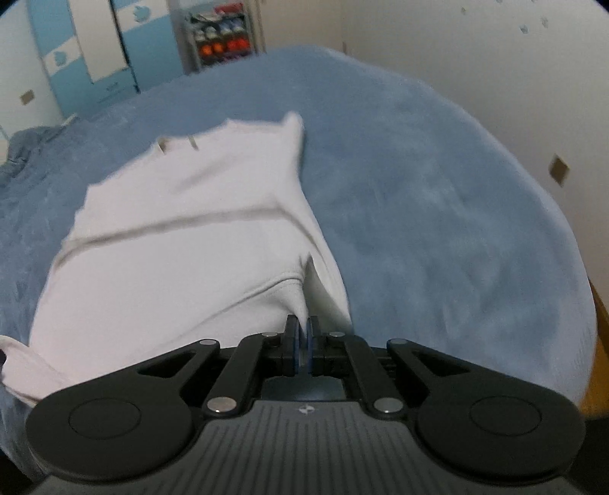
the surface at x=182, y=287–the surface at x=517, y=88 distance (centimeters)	134.3
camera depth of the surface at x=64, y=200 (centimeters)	53.2
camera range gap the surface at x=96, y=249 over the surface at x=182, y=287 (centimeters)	6.7
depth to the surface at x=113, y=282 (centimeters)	31.7
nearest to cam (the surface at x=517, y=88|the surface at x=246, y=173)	surface at x=246, y=173
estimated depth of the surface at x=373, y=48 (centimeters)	171.5
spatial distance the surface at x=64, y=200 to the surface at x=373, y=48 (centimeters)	220.1
